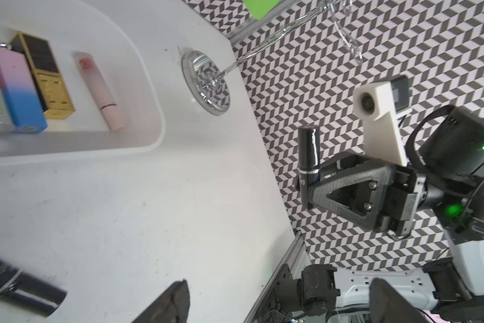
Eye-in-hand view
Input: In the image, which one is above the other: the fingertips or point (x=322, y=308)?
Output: the fingertips
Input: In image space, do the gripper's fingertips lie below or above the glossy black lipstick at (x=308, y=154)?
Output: below
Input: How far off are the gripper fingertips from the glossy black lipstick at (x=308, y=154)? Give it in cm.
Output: 11.9cm
